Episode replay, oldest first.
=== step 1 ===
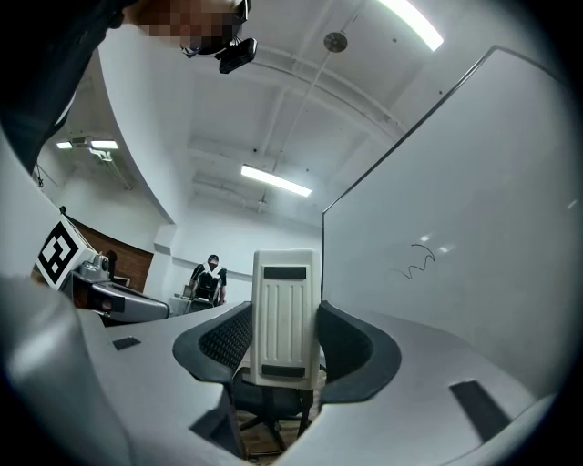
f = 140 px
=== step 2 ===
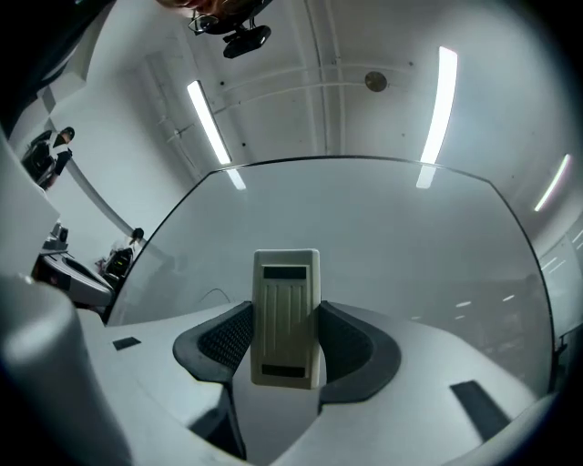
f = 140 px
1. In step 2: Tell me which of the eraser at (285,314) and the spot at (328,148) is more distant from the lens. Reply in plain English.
The farther one is the spot at (328,148).
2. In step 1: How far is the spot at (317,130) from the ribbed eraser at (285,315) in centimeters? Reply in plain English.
Around 267 cm, point to point.
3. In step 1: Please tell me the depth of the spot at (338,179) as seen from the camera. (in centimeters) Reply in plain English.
It's about 287 cm away.
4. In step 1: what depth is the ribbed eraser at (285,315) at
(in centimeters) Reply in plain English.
9 cm or so.
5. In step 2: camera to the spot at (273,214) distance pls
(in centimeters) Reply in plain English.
Maybe 29 cm.
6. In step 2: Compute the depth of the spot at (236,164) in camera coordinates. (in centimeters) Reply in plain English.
257 cm, roughly.
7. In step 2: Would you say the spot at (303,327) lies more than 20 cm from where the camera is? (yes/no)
No
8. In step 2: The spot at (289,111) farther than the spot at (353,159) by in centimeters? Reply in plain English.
by 130 cm
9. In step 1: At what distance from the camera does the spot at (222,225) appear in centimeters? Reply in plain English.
Depth: 309 cm.
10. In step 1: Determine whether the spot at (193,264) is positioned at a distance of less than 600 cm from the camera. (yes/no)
Yes
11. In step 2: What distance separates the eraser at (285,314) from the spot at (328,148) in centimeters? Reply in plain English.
They're about 239 cm apart.
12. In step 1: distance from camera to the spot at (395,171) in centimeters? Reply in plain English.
The spot at (395,171) sits about 44 cm away.
